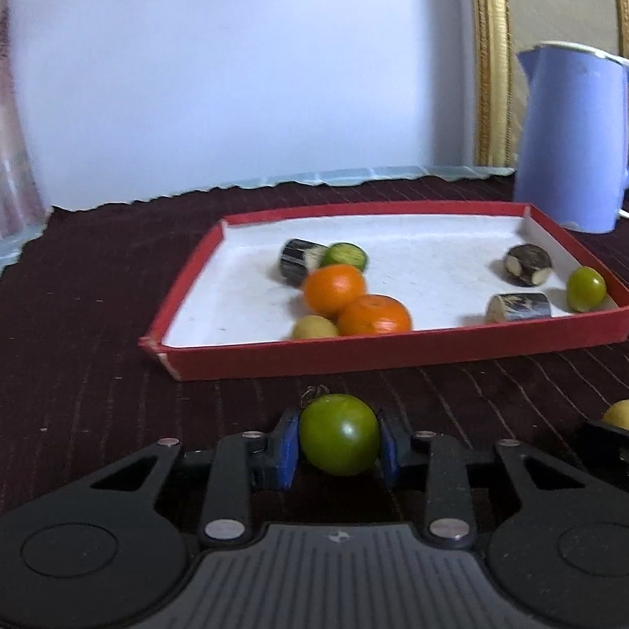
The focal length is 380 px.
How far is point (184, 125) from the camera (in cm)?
77.8
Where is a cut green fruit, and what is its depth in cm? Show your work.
Position in the image: (344, 255)
Edges: (323, 253), (367, 259)
Span in pixels = √((367 - 323)² + (259 - 253)²) = 44 px
Real span ≈ 3.3 cm
Distance from the camera = focal length · real span / span in pixels = 380 · 3.3 / 44 = 28.5 cm
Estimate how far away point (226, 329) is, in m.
0.263
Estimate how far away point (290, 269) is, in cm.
28.9
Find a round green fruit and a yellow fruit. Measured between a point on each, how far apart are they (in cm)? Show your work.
Round green fruit: at (339, 434), depth ≈ 12.9 cm
Yellow fruit: at (313, 328), depth ≈ 21.7 cm
Gap across the image ≈ 3.9 cm
Depth gap = 21.7 - 12.9 = 8.8 cm
Distance = √(gap across the image² + depth gap²) = √(3.9² + 8.8²) = 9.6 cm
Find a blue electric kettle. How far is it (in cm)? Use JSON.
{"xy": [577, 137], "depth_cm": 34.0}
